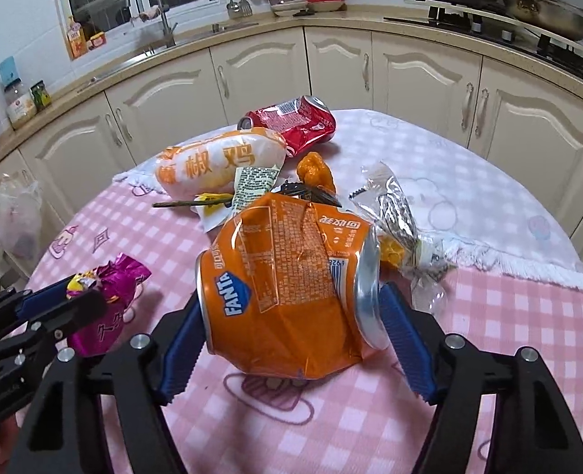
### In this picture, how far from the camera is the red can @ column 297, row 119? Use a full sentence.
The distance from the camera to the red can @ column 297, row 119 comes out to 29.7 cm.

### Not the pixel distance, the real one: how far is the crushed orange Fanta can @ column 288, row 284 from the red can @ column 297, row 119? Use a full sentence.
Between the crushed orange Fanta can @ column 288, row 284 and the red can @ column 297, row 119, the distance is 23.9 cm.

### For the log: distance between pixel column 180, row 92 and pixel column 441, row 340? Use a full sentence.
A straight line from pixel column 180, row 92 to pixel column 441, row 340 would be 112.0 cm long.

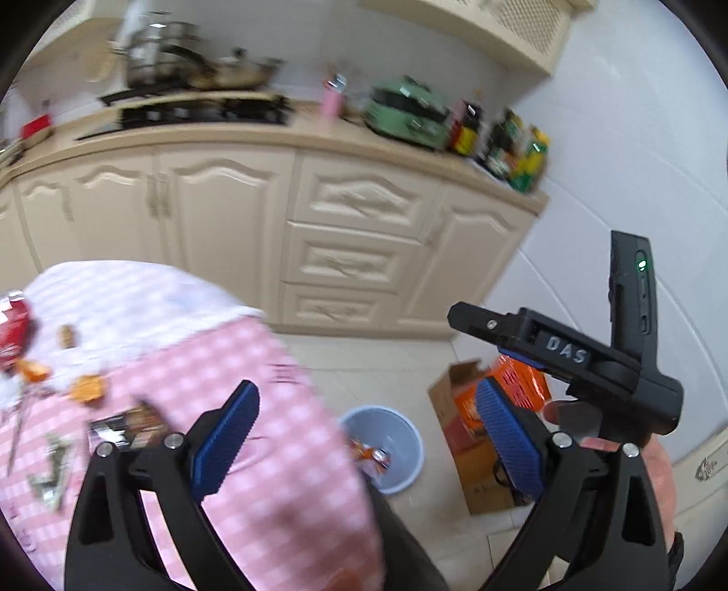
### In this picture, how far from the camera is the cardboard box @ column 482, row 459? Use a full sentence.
The distance from the camera to the cardboard box @ column 482, row 459 comes out to 77.9 cm.

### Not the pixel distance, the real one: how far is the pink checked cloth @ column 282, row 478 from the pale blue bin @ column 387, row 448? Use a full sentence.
Between the pink checked cloth @ column 282, row 478 and the pale blue bin @ column 387, row 448, the distance is 74.7 cm.

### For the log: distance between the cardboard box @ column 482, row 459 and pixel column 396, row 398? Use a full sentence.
A straight line from the cardboard box @ column 482, row 459 to pixel column 396, row 398 would be 42.8 cm long.

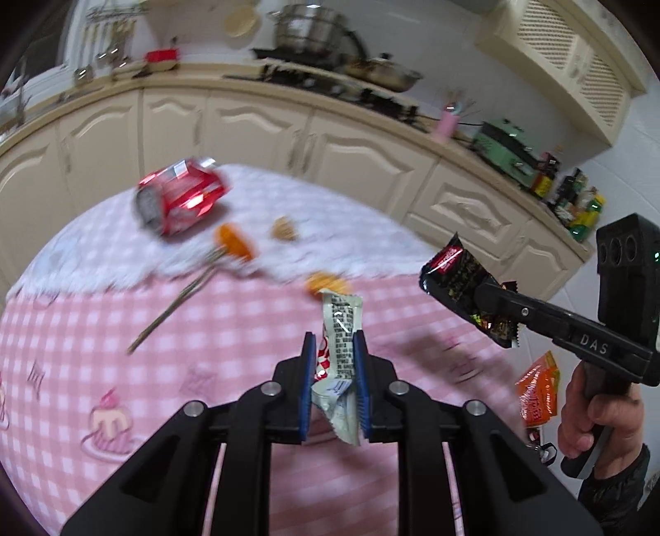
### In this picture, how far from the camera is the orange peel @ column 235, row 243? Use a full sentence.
The distance from the camera to the orange peel @ column 235, row 243 comes out to 19.8 cm.

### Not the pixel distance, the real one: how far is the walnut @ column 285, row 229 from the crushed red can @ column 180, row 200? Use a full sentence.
Between the walnut @ column 285, row 229 and the crushed red can @ column 180, row 200, the distance is 11.4 cm.

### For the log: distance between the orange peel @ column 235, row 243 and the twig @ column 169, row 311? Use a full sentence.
A straight line from the orange peel @ column 235, row 243 to the twig @ column 169, row 311 would be 7.8 cm long.

